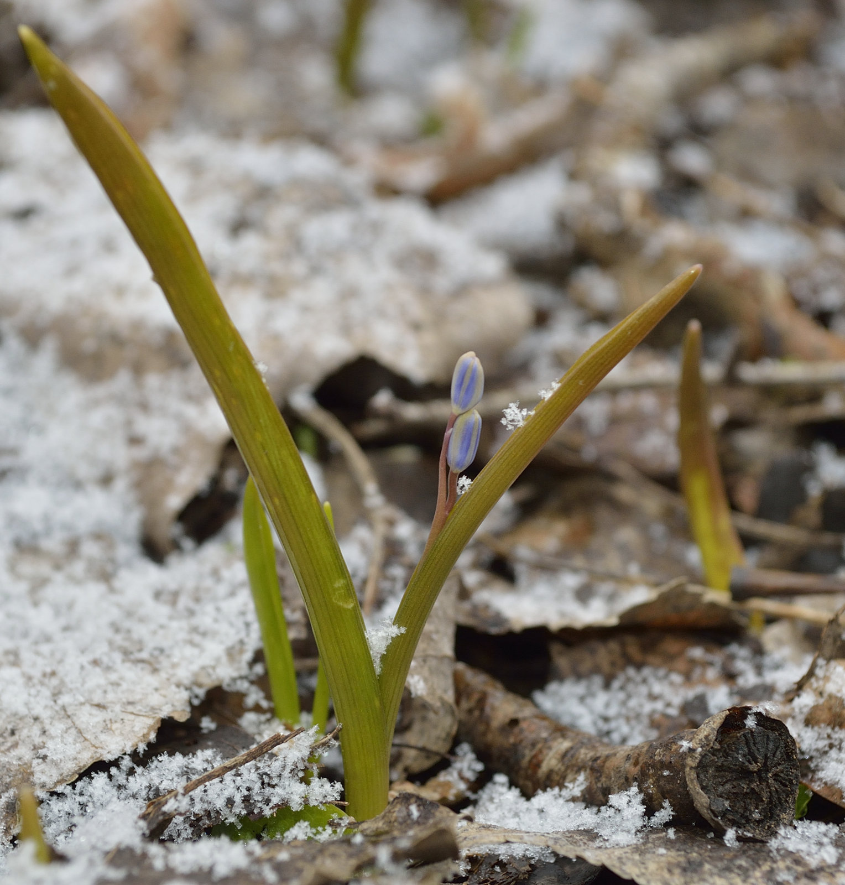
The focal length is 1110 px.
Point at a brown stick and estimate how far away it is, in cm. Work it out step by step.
Position in the image: (659, 768)
Edges: (460, 725), (797, 791)
Apparent span = sqrt((797 - 460)**2 + (791 - 725)**2) = 343 px
Real span ~ 4.3 cm
Depth = focal length * real span / apparent span = 1110 * 4.3 / 343 = 13.9 cm
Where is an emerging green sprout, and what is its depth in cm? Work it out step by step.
Position in the image: (280, 449)
Edges: (26, 27), (385, 802)
Apparent span = sqrt((385 - 26)**2 + (802 - 27)**2) = 854 px
Real span ~ 9.9 cm
Depth = focal length * real span / apparent span = 1110 * 9.9 / 854 = 12.9 cm
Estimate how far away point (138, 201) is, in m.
0.119
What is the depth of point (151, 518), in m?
0.192
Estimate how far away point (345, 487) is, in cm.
20.8
